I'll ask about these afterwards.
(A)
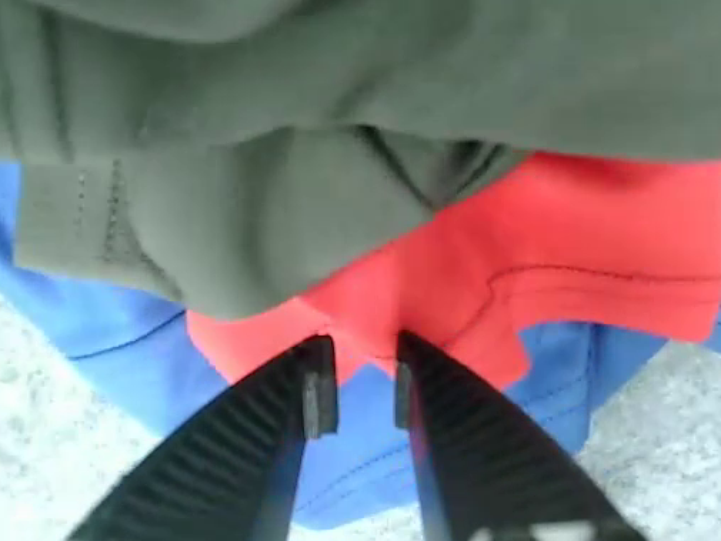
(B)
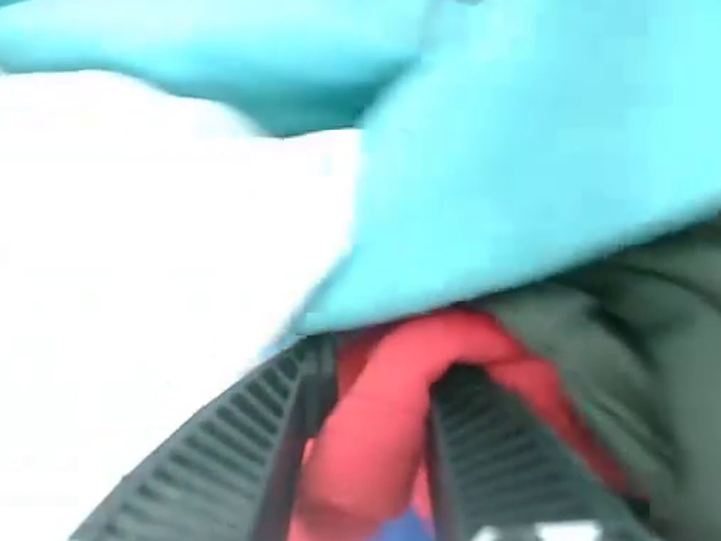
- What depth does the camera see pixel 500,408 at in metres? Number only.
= 0.106
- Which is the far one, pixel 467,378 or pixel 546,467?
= pixel 467,378
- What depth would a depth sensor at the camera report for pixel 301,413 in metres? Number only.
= 0.115
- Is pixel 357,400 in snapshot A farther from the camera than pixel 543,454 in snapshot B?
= Yes.
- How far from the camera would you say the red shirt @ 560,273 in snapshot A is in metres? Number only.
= 0.146
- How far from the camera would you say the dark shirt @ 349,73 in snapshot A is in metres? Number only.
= 0.085
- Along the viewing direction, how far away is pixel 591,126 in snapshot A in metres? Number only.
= 0.085
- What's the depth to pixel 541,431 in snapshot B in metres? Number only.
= 0.100
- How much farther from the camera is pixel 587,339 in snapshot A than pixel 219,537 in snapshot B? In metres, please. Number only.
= 0.082
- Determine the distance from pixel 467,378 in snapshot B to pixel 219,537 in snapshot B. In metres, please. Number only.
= 0.053
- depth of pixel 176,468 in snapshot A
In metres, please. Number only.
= 0.093
